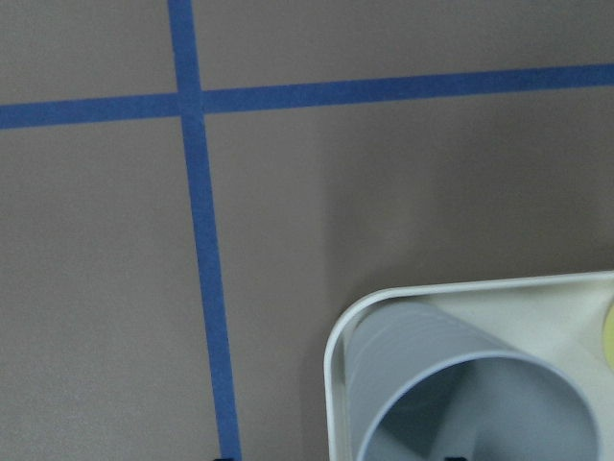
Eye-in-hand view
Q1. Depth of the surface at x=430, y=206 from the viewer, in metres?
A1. The camera is 0.207 metres from the surface at x=430, y=206.

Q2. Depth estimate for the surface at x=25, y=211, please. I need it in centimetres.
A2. It's 19.4 centimetres away.

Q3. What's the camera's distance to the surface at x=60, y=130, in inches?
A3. Maybe 7.5 inches.

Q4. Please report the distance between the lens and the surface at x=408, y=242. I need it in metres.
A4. Roughly 0.208 metres from the viewpoint.

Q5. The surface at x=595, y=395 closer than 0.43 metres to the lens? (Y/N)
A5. Y.

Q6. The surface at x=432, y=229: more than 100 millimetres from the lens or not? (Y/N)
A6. Y.

